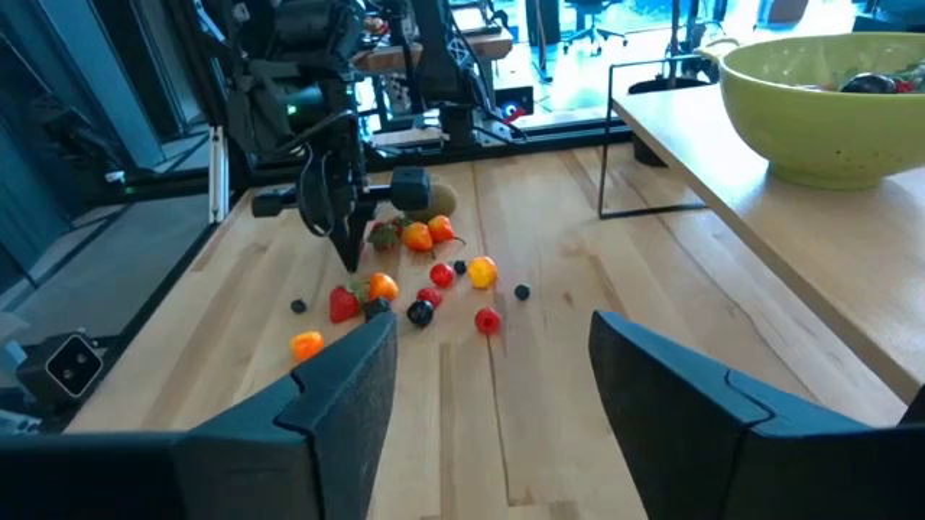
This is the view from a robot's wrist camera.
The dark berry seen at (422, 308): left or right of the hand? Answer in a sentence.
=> To line up with the dark berry seen at (422, 308), the gripper must shift left.
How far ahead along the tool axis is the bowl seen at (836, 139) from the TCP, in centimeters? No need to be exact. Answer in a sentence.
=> Measured along the approach axis, the fingertips are short of the bowl seen at (836, 139) by 16 cm.
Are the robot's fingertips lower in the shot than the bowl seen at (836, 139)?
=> Yes.
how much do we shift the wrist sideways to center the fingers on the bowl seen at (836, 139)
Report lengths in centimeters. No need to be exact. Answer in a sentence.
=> Measured sideways from the fingers, the position of the bowl seen at (836, 139) is 19 cm right.
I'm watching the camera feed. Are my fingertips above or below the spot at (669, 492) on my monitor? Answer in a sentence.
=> In the shot, the fingertips are above the spot at (669, 492).
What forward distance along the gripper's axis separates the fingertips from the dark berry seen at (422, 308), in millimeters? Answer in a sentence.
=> To be level with the dark berry seen at (422, 308), the gripper must still advance 301 mm.
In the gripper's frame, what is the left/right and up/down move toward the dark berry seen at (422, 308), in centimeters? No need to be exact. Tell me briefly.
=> Move 5 cm left and 14 cm down.
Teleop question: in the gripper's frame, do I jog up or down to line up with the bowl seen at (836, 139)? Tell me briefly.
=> Move up.
